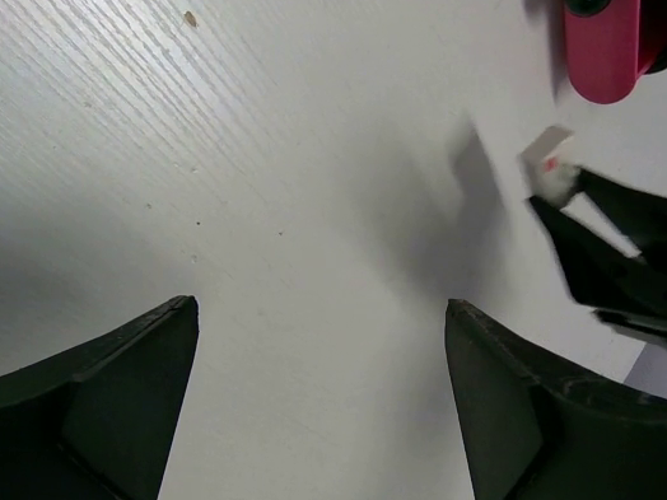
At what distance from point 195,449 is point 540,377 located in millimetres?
239

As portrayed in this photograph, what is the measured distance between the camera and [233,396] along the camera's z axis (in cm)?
28.3

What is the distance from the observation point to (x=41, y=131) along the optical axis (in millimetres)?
184

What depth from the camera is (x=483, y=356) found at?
10.8 cm

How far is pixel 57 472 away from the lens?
77 millimetres

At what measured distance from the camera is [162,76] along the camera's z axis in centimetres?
20.5

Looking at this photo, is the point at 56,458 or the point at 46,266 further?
the point at 46,266

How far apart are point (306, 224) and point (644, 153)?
46.9 centimetres

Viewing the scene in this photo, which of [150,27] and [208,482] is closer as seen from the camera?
[150,27]

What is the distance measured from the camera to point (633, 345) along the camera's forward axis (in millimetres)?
771

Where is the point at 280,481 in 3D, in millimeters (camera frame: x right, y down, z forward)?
(-35, 155, 332)

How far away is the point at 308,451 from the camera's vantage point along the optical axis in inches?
13.43

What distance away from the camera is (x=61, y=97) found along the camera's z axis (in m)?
0.184

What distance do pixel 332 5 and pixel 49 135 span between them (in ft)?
0.470

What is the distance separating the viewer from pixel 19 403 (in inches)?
2.77

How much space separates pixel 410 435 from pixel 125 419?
0.360 metres

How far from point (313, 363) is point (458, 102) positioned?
19.3 cm

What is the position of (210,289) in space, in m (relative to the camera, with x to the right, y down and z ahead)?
(-0.062, 0.020, 0.251)

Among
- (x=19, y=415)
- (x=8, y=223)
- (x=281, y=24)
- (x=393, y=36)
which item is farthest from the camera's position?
(x=393, y=36)

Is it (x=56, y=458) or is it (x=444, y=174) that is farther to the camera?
(x=444, y=174)

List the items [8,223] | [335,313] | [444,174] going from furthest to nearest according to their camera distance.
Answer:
[444,174]
[335,313]
[8,223]

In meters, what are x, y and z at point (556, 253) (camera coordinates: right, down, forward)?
(0.149, 0.003, 0.332)

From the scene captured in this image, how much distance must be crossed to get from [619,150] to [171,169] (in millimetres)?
472
